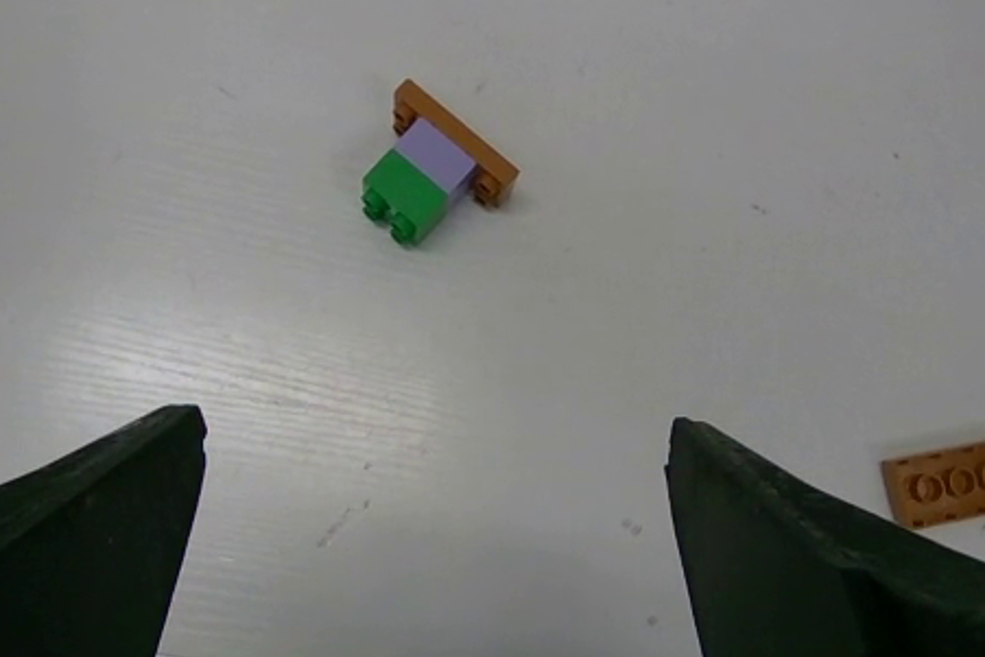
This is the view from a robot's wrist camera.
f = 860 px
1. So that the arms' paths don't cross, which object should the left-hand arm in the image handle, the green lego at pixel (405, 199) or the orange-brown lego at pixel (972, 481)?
the green lego
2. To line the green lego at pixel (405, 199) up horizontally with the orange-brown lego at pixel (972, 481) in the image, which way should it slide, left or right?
right
